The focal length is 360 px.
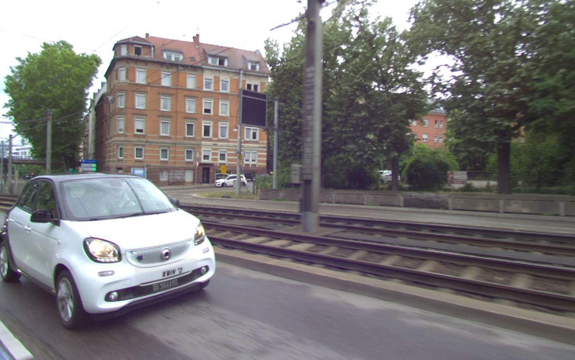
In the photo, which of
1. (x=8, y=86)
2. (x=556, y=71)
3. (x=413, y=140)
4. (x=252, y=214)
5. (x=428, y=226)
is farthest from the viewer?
(x=8, y=86)

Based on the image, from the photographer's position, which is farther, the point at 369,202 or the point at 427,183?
the point at 427,183

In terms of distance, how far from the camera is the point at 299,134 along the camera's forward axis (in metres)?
26.1

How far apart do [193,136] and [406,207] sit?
125 feet

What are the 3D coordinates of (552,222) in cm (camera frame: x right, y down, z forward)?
(972, 149, 1361)

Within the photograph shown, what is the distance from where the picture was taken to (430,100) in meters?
21.4

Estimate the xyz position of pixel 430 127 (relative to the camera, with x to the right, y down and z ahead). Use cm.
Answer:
(2703, -961, 6881)

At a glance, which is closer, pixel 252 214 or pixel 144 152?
pixel 252 214

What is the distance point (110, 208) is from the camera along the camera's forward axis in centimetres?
496

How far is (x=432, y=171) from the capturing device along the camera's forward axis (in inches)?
994

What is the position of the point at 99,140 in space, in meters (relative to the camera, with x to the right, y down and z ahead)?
(-35.39, -7.14, 65.87)

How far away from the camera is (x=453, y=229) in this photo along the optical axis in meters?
9.57

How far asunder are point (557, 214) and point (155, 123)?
1784 inches

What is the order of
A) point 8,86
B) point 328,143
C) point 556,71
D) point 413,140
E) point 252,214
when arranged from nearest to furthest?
point 252,214 → point 556,71 → point 413,140 → point 328,143 → point 8,86

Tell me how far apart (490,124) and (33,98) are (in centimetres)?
5872

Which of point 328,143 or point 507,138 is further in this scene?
point 328,143

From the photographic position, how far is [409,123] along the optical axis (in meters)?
25.4

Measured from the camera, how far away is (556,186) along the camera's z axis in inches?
899

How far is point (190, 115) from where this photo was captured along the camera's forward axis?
5023 cm

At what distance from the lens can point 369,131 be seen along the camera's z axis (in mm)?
22210

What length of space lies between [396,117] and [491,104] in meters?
5.20

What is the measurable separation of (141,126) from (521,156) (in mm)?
42968

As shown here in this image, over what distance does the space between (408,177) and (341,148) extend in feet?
18.7
